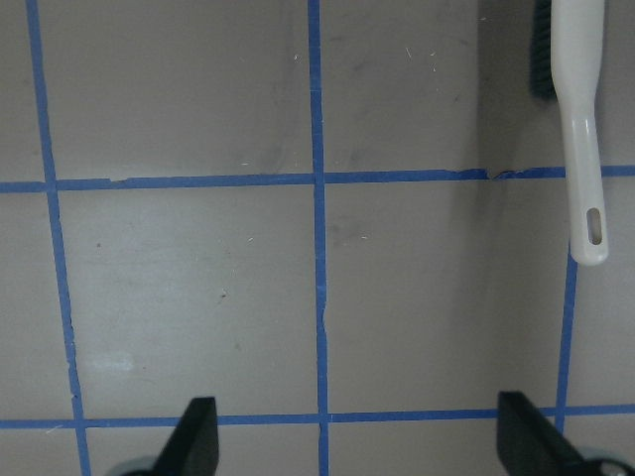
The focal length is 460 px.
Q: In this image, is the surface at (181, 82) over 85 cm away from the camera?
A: nope
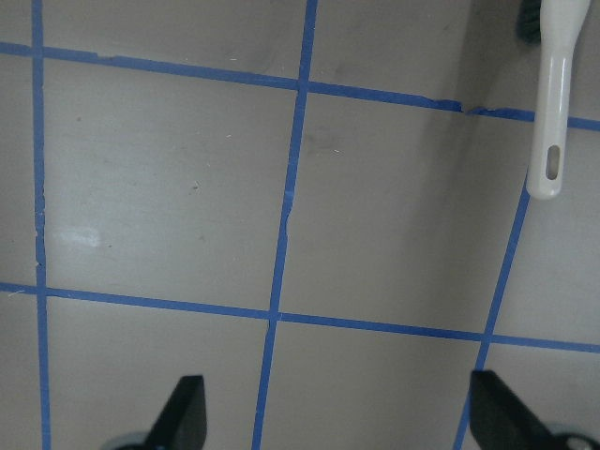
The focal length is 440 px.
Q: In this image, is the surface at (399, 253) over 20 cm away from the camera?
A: yep
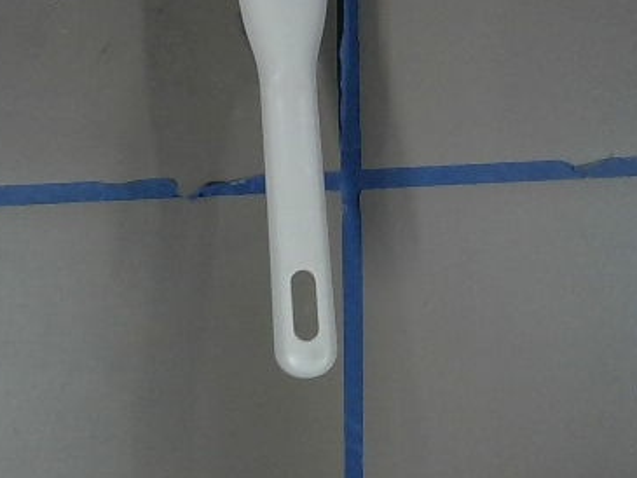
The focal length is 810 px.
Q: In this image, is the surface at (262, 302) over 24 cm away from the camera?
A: yep
